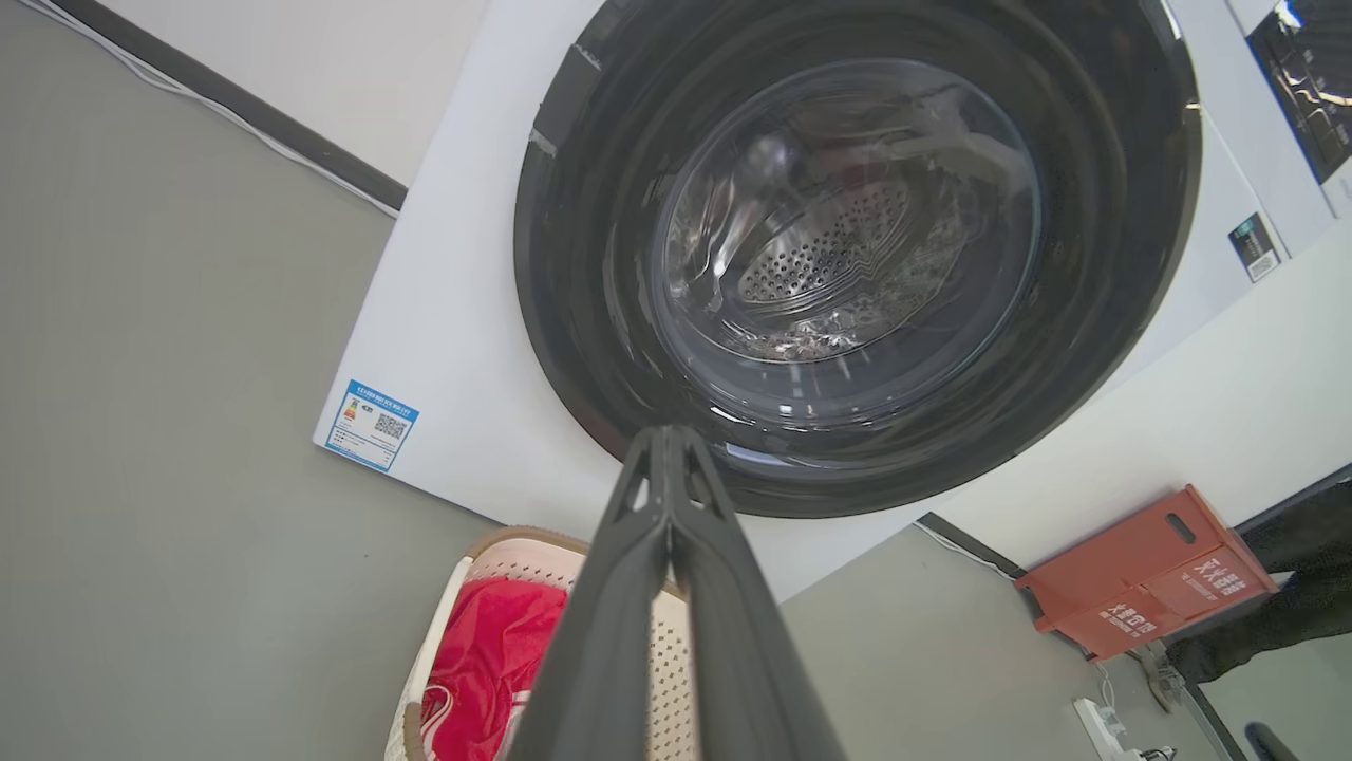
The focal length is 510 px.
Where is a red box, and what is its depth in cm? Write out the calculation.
Location: (1166, 567)
Endpoints: (1114, 525), (1169, 632)
Apparent span = sqrt((1169 - 1114)**2 + (632 - 525)**2) = 120 px
Actual span ~ 26.0 cm
Depth = focal length * actual span / apparent span = 510 * 26.0 / 120 = 110.5 cm
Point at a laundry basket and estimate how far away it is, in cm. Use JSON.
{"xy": [523, 553], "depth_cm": 45.9}
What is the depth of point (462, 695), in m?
0.397
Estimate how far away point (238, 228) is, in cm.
69.6
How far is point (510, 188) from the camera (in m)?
0.366
